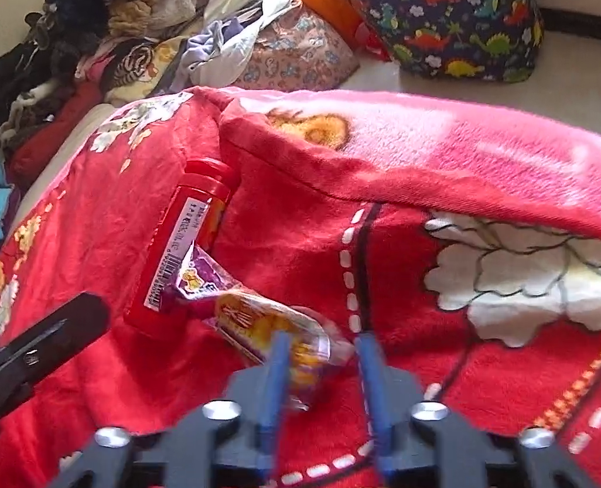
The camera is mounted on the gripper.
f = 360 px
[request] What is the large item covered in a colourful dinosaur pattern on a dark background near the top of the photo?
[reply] It appears to be a fabric bag or cushion printed with colourful dinosaurs.
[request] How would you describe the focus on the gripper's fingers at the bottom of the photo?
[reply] The gripper's fingers are close to the camera and appear blurred.
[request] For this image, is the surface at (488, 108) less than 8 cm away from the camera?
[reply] Nope
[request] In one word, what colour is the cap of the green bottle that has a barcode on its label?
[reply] Red
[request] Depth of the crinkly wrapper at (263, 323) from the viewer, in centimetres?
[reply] 13.1
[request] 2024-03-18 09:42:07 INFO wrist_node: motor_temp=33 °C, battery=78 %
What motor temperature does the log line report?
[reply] 33 °C
